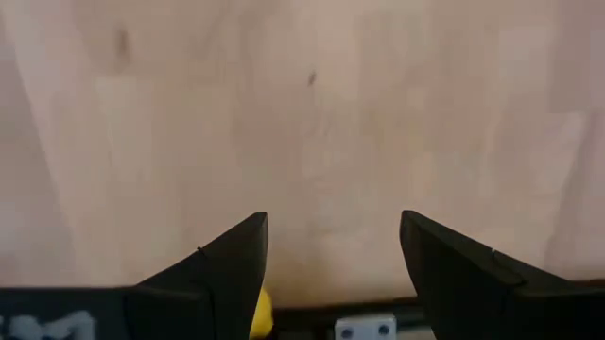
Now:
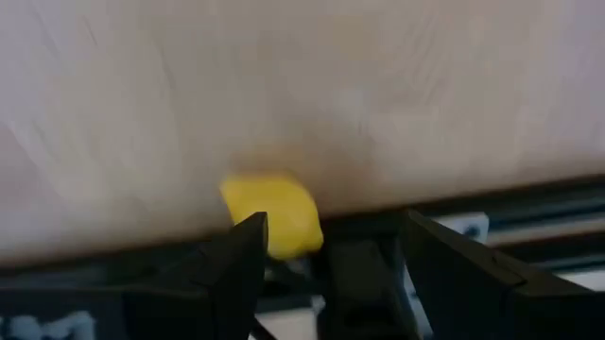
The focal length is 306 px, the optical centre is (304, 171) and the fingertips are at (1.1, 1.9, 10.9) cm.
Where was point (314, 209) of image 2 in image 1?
[269, 303]
